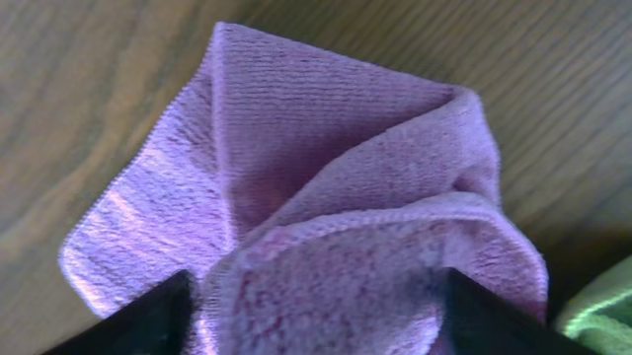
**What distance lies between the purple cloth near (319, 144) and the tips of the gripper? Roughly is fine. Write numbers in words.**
Six centimetres

